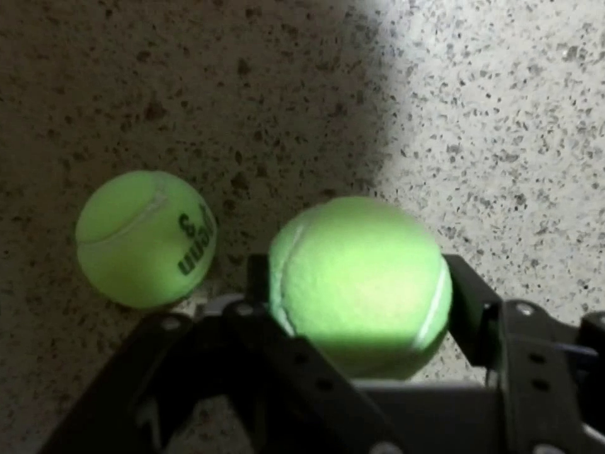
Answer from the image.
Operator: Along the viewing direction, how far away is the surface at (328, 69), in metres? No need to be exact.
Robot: 0.25 metres from the camera.
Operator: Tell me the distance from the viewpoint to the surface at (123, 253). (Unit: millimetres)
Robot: I'd estimate 196 millimetres.
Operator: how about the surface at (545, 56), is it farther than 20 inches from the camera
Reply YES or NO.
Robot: NO
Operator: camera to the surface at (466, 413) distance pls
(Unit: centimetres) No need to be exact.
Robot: I'd estimate 9 centimetres.
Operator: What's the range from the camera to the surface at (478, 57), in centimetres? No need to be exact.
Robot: The camera is 26 centimetres from the surface at (478, 57).
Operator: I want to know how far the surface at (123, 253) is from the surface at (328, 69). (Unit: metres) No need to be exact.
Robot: 0.14 metres
